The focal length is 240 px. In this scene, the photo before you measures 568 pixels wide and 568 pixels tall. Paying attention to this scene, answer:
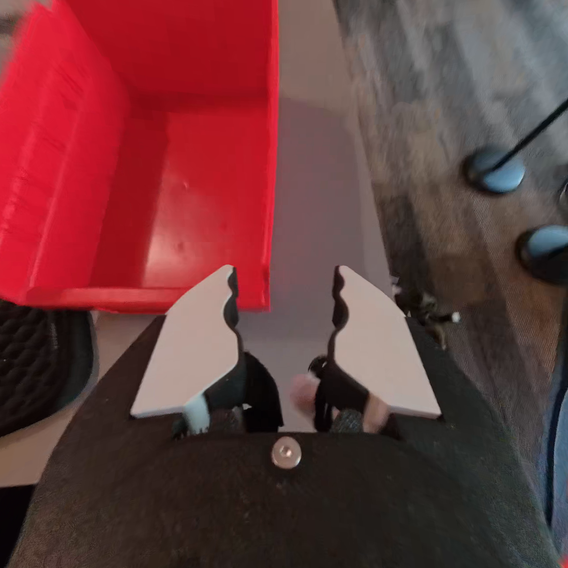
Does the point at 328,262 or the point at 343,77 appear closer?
the point at 328,262

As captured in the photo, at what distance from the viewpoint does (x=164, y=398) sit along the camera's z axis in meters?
0.06

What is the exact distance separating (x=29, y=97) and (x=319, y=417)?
14.31 inches

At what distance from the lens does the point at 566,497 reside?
2.546ft

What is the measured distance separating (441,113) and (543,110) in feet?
1.57

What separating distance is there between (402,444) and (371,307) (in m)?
0.05

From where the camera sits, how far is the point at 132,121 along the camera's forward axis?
1.015 ft

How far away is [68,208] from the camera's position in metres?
0.24

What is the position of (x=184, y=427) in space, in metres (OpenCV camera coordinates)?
(-0.025, 0.037, 0.063)

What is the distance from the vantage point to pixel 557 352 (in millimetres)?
888

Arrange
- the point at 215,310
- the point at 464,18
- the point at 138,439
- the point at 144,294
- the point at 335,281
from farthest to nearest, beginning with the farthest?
the point at 464,18 > the point at 144,294 > the point at 335,281 > the point at 215,310 > the point at 138,439

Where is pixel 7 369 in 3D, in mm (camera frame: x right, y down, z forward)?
(-244, 75, 219)

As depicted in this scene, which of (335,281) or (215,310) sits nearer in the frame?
(215,310)

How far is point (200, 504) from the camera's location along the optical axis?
0.04 meters

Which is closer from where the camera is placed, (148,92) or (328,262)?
(328,262)

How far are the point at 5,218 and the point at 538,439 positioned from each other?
4.509 ft

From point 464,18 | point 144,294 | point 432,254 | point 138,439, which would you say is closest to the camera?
point 138,439

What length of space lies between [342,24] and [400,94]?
0.57 m

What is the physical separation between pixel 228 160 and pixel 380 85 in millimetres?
1391

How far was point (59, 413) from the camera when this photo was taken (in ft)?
0.74

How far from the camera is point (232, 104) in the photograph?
1.018 feet

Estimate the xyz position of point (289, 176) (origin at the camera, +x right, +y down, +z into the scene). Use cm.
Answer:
(0.7, -12.4, 28.2)

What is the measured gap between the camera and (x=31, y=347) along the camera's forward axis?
22.3 cm
